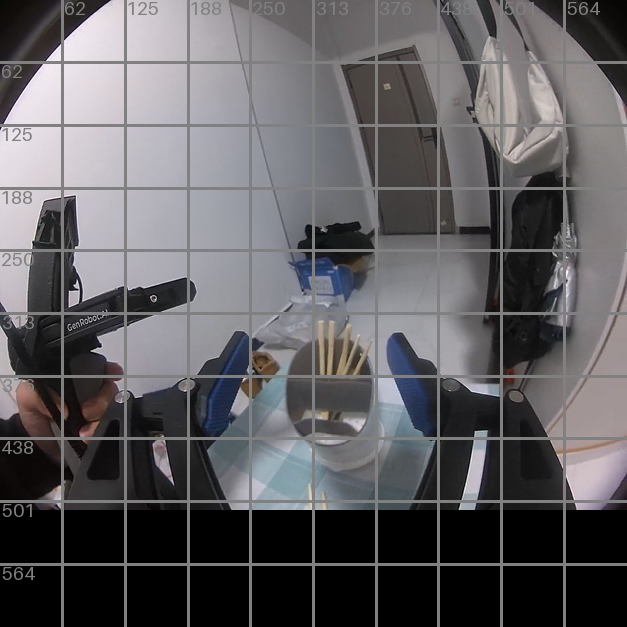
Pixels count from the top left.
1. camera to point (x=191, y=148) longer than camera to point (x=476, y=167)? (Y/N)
N
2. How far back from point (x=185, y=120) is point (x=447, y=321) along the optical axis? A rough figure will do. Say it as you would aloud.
Two hundred sixty-six millimetres
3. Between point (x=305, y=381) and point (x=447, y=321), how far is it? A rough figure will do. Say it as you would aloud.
One thousand seventy millimetres
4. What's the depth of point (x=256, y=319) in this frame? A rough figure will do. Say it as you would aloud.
One thousand two hundred eighty-nine millimetres
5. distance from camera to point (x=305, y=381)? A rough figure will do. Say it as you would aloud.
Two hundred seventy-nine millimetres
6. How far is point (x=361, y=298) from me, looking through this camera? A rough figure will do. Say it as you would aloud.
One thousand five hundred fifty-one millimetres
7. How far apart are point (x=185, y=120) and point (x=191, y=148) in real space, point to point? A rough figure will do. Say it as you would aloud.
One hundred fifty-nine millimetres
